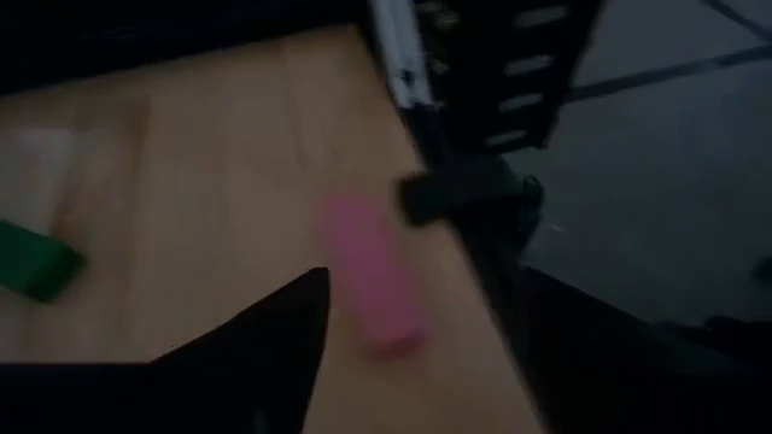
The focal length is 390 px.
Query: How far forward is the green block @ x=35, y=261, measured from the fingertips along where the gripper points?
A) 4 cm
B) 2 cm
C) 6 cm
D) 10 cm
Result: C) 6 cm
Query: side-to-side offset of the pink block @ x=370, y=276 from fingertips
Use centimetres.
Result: 2 cm left
Query: The green block @ x=35, y=261 is to the right of the end effector, true?
A) No
B) Yes
Result: A) No
Query: How far ahead of the fingertips is the pink block @ x=370, y=276, measured along the gripper's pointing direction?
A) 3 cm
B) 6 cm
C) 11 cm
Result: B) 6 cm
